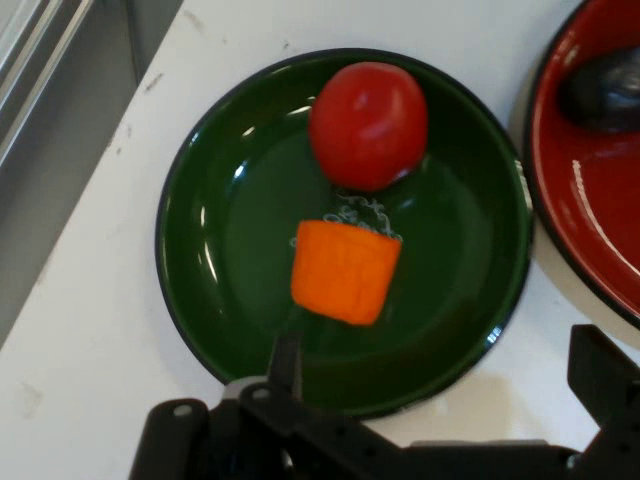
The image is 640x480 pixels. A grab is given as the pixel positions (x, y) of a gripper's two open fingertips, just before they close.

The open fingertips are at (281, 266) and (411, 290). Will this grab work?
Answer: Yes

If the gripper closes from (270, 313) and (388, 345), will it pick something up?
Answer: No

